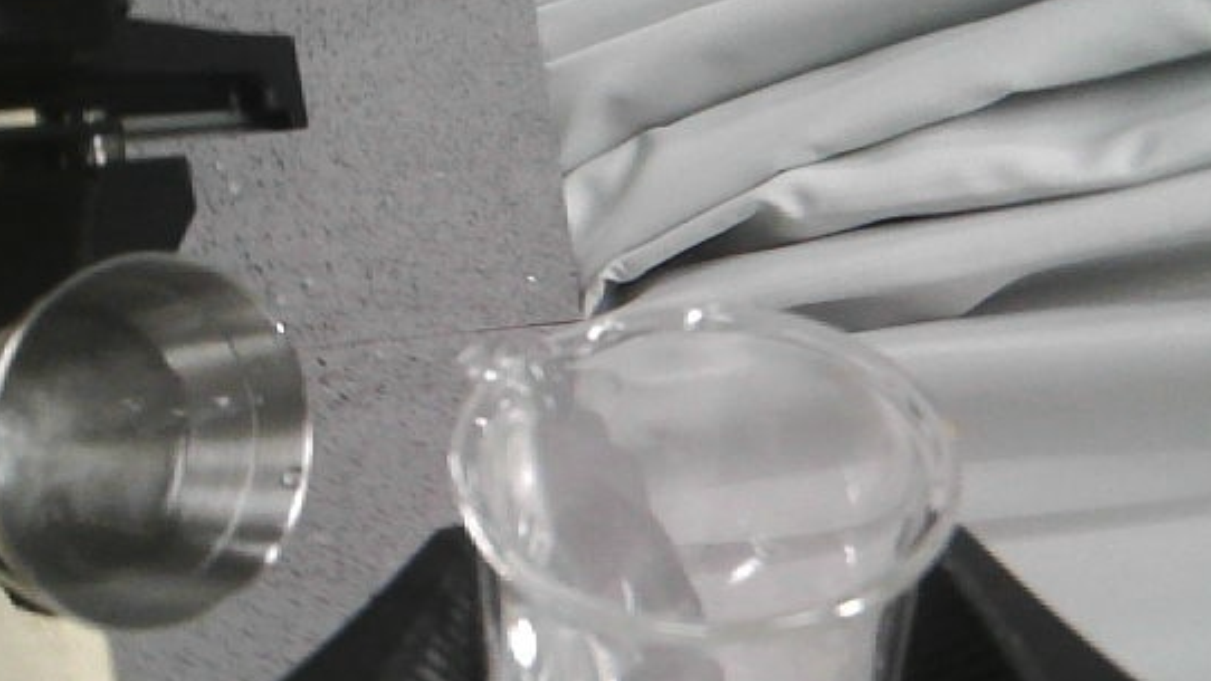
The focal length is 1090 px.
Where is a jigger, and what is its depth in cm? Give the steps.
Location: (148, 414)
Opposite edges: (148, 255), (148, 626)
Span in the image = 626 - 255 = 371 px
Physical span ≈ 4.5 cm
Depth = focal length × physical span / span in the image = 1090 × 4.5 / 371 = 13.2 cm
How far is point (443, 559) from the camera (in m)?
0.104
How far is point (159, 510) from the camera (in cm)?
14.6
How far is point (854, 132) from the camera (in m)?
0.530
